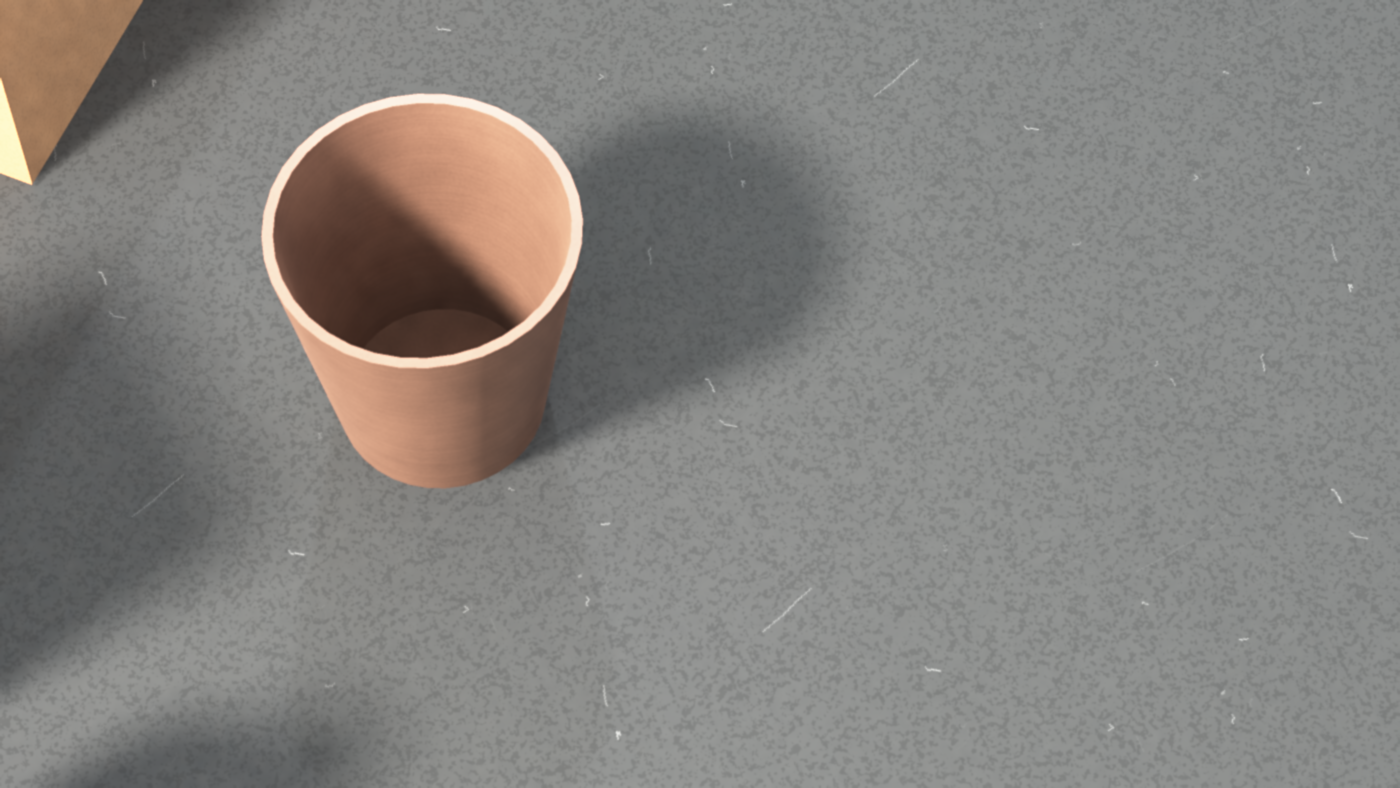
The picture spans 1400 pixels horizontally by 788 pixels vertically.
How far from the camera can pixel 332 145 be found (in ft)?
3.333

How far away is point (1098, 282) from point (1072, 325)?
0.70 inches

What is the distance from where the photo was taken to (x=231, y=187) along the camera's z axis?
1.118m

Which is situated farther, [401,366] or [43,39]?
[43,39]

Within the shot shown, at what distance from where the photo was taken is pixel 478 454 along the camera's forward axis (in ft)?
3.437

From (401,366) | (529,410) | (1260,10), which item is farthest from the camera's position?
(1260,10)

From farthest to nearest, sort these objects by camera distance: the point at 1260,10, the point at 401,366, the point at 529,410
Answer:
the point at 1260,10
the point at 529,410
the point at 401,366

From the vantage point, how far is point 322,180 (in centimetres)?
102.2

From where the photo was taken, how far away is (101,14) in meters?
1.123

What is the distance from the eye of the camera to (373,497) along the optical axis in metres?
1.067

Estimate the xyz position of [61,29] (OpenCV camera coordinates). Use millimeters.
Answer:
(-196, -112, 1097)

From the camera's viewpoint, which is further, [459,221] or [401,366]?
[459,221]

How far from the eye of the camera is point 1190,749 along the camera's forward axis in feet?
3.377

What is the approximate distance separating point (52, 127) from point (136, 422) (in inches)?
4.15

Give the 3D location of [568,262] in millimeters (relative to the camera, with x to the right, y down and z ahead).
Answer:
(-37, -37, 992)

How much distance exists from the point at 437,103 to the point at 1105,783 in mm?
273

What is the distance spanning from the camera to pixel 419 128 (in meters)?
1.026

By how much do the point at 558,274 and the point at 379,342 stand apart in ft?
0.281

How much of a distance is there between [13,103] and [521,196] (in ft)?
0.547

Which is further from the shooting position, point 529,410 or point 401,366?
point 529,410

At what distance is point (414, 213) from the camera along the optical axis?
105.5cm

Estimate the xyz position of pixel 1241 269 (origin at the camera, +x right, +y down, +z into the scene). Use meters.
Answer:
(0.168, -0.039, 1.106)

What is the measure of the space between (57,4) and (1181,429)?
365 millimetres
